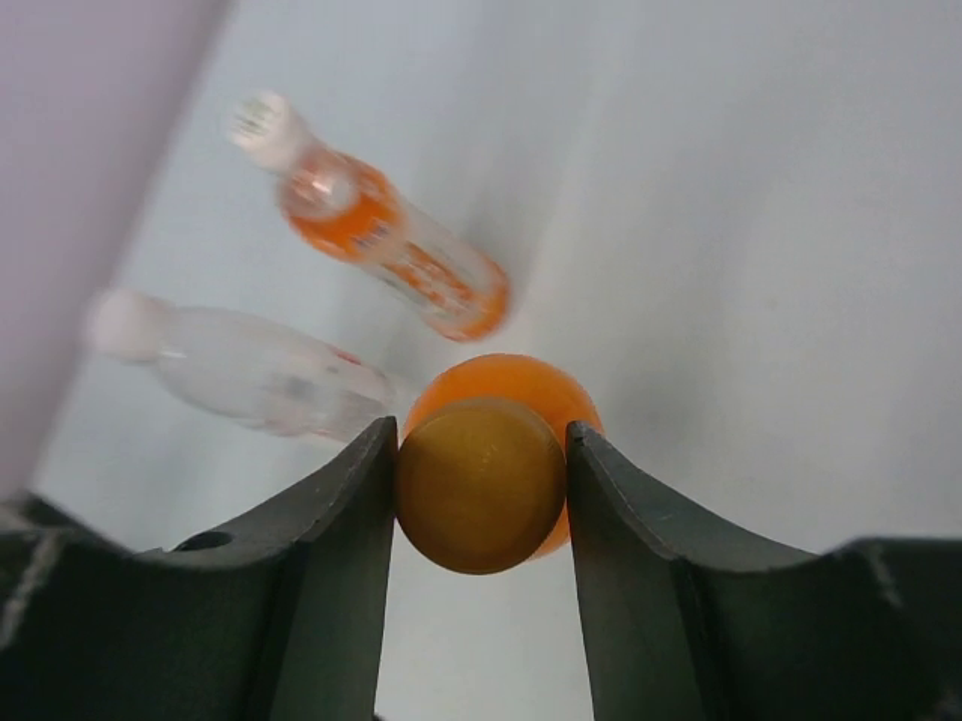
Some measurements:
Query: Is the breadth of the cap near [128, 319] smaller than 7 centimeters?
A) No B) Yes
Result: B
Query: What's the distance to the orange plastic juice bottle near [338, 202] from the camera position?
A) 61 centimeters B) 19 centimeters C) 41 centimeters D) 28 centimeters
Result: D
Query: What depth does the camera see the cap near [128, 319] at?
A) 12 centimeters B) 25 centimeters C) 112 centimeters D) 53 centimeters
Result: B
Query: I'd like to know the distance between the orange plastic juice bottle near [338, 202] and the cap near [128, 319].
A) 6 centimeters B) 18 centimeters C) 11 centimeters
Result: C
